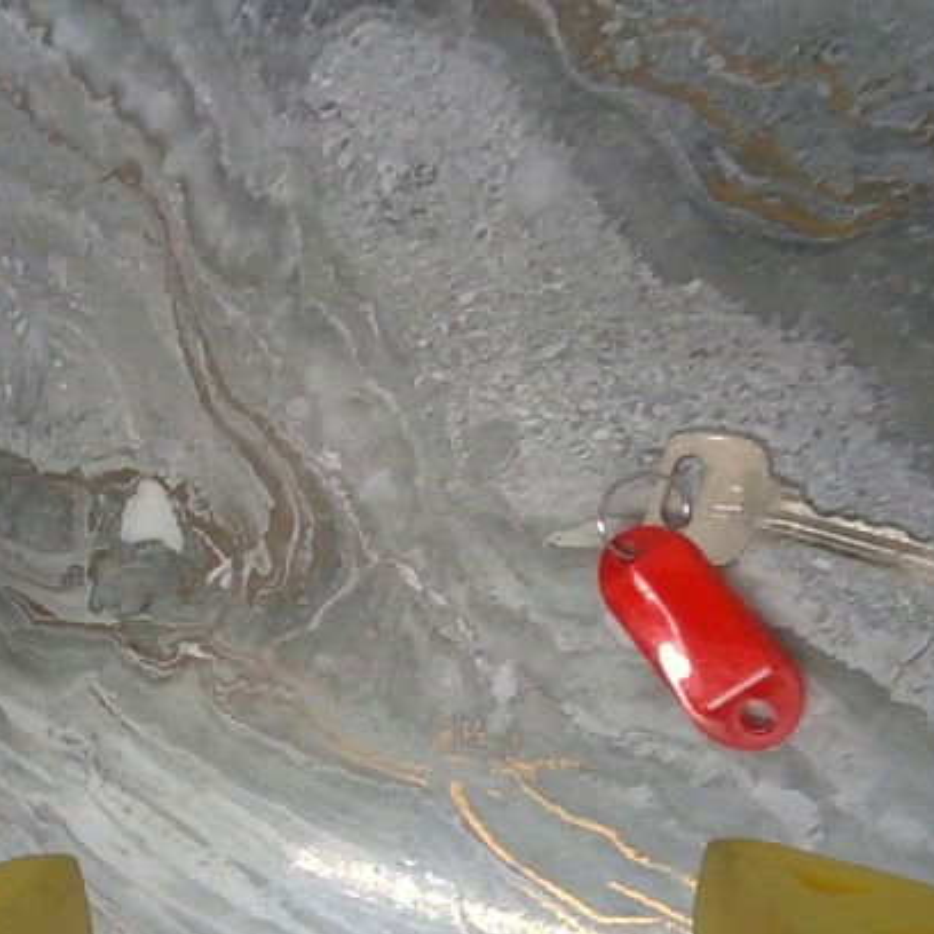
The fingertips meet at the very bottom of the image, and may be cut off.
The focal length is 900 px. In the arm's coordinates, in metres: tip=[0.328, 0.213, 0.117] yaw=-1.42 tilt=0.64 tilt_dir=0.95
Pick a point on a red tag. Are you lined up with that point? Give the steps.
Red tag: at (701, 635)
Spot straight below the gripper: (622, 713)
Offset right in the picture ≈ 0.017 m
Offset up in the picture ≈ 0.017 m
Picture right, in the arm's axes = (cos(yaw), sin(yaw)) = (cos(-1.42), sin(-1.42)) = (0.150, -0.989)
Picture up, in the arm's axes = (-sin(yaw), cos(yaw)) = (0.989, 0.150)
Move = offset right × picture right + offset up × picture up = 0.017 × (0.150, -0.989) + 0.017 × (0.989, 0.150) = (0.019, -0.014) m
New position = tip + move = (0.328, 0.213) + (0.019, -0.014) = (0.347, 0.199) m
Distance to move = √(0.019² + (-0.014)²) = 0.024 m
Lined up (within 0.02 m)? 0.024 ≥ 0.02, so no
